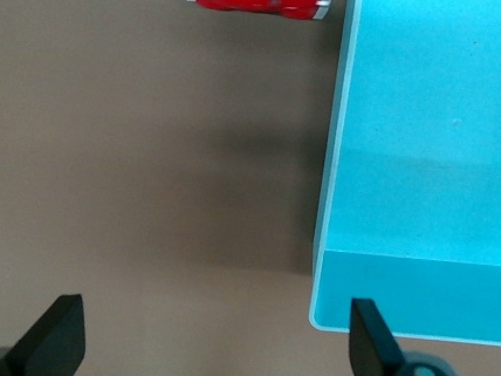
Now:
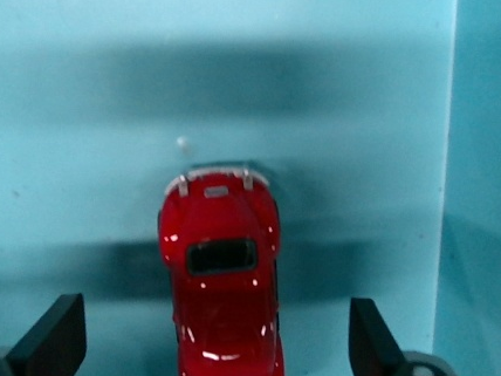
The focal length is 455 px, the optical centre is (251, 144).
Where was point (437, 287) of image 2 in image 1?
out of view
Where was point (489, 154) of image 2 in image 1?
out of view
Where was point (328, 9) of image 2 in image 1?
out of view
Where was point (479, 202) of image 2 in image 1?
out of view
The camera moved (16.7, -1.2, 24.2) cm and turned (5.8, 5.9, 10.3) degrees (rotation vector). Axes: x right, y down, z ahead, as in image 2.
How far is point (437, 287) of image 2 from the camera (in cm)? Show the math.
Same point in image 1: out of view, so can't triangulate
Depth by eye: about 21.1 cm
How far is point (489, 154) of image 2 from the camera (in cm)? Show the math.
Same point in image 1: out of view, so can't triangulate
Depth by eye: about 16.4 cm
